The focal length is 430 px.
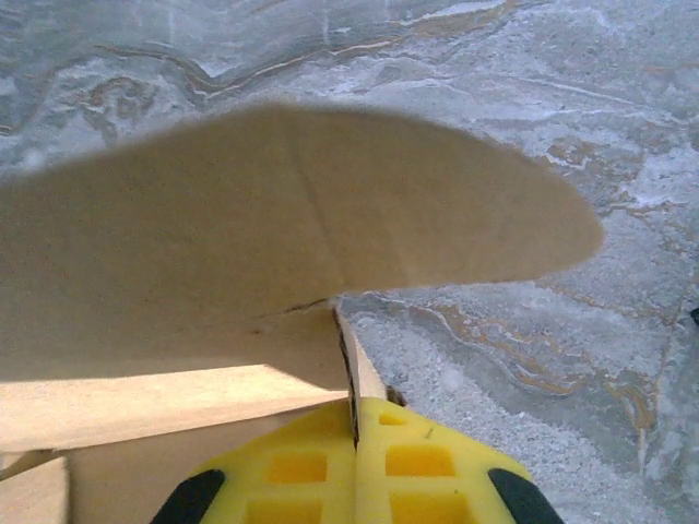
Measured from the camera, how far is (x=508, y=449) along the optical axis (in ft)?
0.73

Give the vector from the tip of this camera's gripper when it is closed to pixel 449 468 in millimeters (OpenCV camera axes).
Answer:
(14, -3, -27)

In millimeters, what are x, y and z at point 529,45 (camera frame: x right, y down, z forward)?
(106, -129, 251)

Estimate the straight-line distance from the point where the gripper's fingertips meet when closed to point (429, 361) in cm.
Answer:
14.7

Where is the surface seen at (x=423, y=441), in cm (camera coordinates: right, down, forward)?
(1.2, 3.1, 7.2)

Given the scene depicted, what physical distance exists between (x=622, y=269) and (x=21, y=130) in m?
0.39

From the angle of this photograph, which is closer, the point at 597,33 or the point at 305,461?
the point at 305,461

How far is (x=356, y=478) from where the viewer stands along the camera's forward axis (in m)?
0.06

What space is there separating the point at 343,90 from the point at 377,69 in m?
0.02

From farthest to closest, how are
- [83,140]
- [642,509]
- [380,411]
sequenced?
[83,140]
[642,509]
[380,411]

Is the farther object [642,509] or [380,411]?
[642,509]

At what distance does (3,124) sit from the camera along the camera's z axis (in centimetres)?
29.3

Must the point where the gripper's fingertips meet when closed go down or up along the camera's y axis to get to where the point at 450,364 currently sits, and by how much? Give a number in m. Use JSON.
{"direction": "down", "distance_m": 0.020}

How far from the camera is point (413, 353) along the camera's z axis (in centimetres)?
23.5

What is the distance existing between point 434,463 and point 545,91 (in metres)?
0.24

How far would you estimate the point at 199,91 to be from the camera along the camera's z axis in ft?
0.91

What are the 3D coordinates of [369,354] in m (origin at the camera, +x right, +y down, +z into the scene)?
(0.010, 0.051, 0.239)

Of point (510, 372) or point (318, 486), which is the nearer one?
point (318, 486)

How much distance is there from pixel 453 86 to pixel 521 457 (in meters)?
0.21

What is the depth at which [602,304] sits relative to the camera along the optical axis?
0.741ft

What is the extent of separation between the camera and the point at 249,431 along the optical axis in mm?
235

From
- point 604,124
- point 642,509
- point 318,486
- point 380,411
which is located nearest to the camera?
point 318,486

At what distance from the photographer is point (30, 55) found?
298mm

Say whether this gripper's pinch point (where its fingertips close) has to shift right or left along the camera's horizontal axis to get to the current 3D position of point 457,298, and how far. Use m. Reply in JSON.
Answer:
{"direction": "right", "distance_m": 0.058}

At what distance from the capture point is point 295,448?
72mm

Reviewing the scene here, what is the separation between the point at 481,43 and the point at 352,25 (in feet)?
0.27

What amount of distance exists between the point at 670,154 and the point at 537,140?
0.07 m
